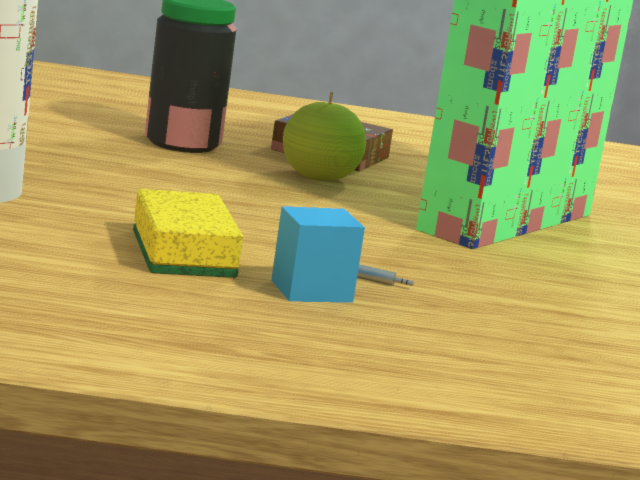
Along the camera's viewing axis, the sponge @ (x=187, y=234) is 1.005 metres out.
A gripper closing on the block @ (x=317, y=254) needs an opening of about 0.057 metres.
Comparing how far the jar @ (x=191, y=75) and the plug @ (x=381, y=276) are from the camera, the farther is the jar.
